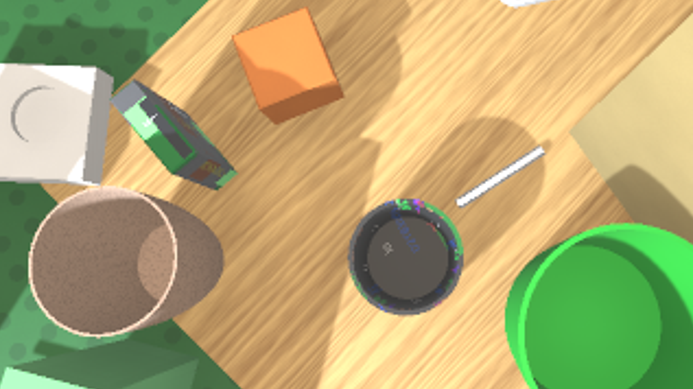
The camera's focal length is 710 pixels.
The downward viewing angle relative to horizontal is 81°.
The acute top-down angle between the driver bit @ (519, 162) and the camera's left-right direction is 32°.
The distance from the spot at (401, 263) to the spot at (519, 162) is 7.2 cm.
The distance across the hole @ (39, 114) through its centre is 2.7 cm.
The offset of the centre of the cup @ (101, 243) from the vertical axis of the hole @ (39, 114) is 9.1 cm.
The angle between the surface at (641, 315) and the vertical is 90°.
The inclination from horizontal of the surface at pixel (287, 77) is 0°.
